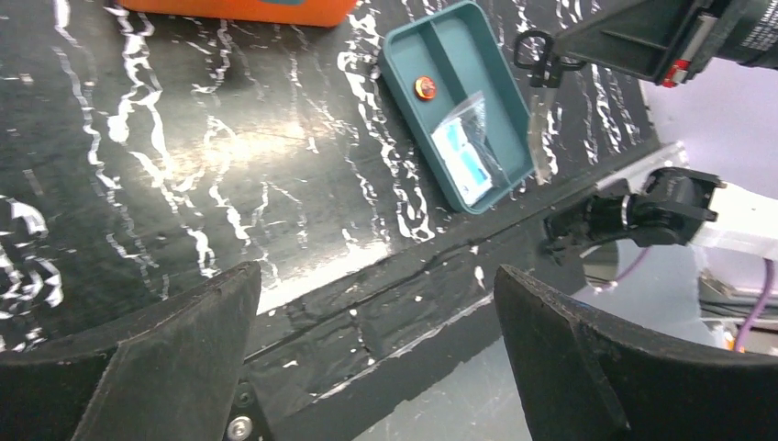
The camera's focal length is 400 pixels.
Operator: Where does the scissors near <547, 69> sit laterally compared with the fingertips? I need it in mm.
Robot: 145mm right
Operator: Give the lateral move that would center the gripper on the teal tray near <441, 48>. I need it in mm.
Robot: 69mm right
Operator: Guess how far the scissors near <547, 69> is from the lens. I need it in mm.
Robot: 339mm
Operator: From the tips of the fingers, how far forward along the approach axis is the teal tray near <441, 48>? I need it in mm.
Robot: 352mm
